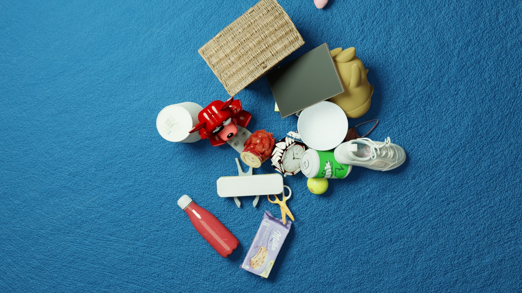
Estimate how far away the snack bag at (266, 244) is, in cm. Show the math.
Endpoints: (278, 218), (254, 274)
Real size ≈ 19.3 cm
Apparent size = √((278 − 254)² + (274 − 218)²) = 61 px
Focal length ≈ 370 px
Depth = focal length × real size ÷ apparent size = 370 × 19.3 ÷ 61 = 117.1 cm
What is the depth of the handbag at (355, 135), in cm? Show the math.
Endpoints: (345, 136), (378, 124)
Real size ≈ 10.8 cm
Apparent size = √((378 − 345)² + (136 − 124)²) = 35 px
Depth = focal length × real size ÷ apparent size = 370 × 10.8 ÷ 35 = 114.2 cm
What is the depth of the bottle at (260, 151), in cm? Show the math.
Endpoints: (264, 129), (247, 165)
Real size ≈ 12.1 cm
Apparent size = √((264 − 247)² + (165 − 129)²) = 40 px
Depth = focal length × real size ÷ apparent size = 370 × 12.1 ÷ 40 = 111.9 cm
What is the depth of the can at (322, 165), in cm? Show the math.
Endpoints: (300, 165), (352, 166)
Real size ≈ 15.6 cm
Apparent size = √((352 − 300)² + (166 − 165)²) = 52 px
Depth = focal length × real size ÷ apparent size = 370 × 15.6 ÷ 52 = 111.0 cm
